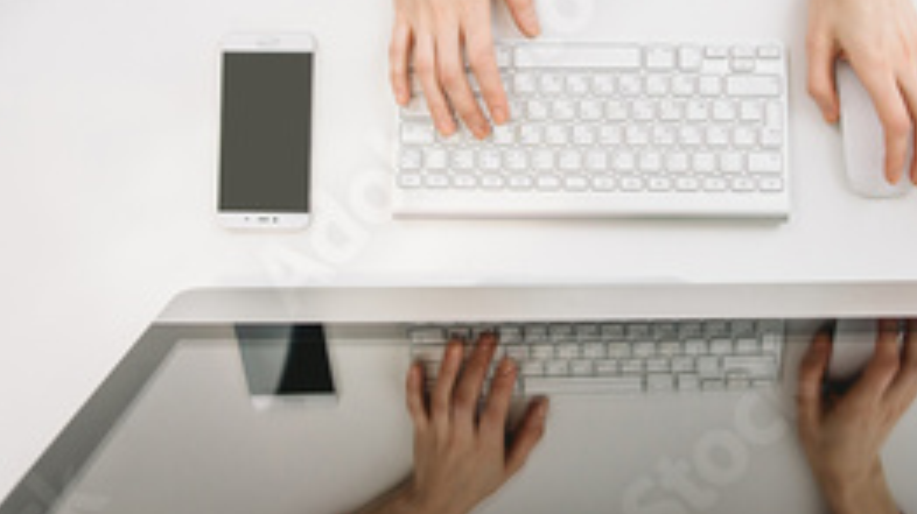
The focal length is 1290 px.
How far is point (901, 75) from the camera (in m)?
0.911
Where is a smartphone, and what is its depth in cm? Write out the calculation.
Location: (267, 131)
Edge pixels: (264, 225), (267, 33)
Span in pixels = √((267 − 264)² + (225 − 33)²) = 192 px
Physical span ≈ 14.1 cm
Depth = focal length × physical span / span in pixels = 1290 × 14.1 / 192 = 94.7 cm
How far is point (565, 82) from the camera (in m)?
0.931
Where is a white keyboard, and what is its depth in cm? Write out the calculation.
Location: (610, 138)
Edge pixels: (397, 159), (785, 117)
Span in pixels = √((785 − 397)² + (159 − 117)²) = 390 px
Physical span ≈ 28.1 cm
Depth = focal length × physical span / span in pixels = 1290 × 28.1 / 390 = 92.9 cm
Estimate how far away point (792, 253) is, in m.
0.924
